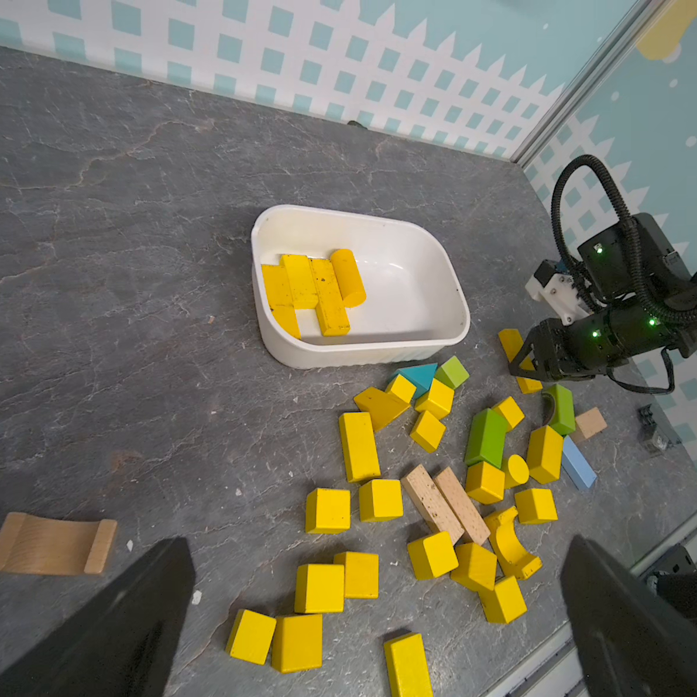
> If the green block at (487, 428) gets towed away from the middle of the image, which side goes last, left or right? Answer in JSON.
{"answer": "left"}
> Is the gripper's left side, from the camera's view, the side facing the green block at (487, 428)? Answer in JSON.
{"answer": "no"}
